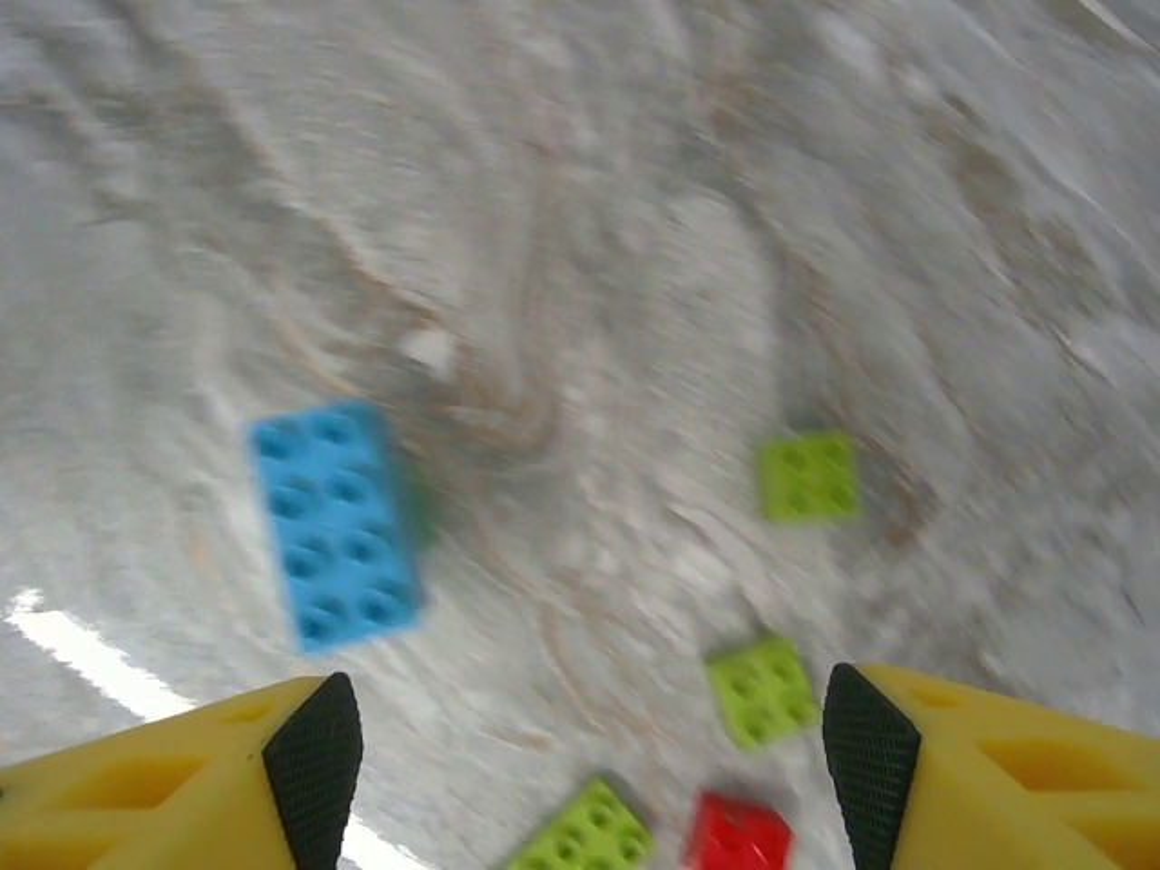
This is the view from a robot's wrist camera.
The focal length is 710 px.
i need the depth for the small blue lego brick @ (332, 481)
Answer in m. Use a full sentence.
Seen from the camera, the small blue lego brick @ (332, 481) lies at a depth of 0.185 meters.

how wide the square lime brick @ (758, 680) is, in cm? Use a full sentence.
The span of the square lime brick @ (758, 680) from edge to edge is 3.4 centimeters.

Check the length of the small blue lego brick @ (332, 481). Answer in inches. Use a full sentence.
The maximum extent of the small blue lego brick @ (332, 481) is roughly 2.4 inches.

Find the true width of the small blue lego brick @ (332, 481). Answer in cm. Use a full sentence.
Width-wise, the small blue lego brick @ (332, 481) comes in at 3.3 centimeters.

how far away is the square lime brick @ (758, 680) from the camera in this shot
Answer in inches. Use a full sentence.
The range from the camera to the square lime brick @ (758, 680) is 9.9 inches.

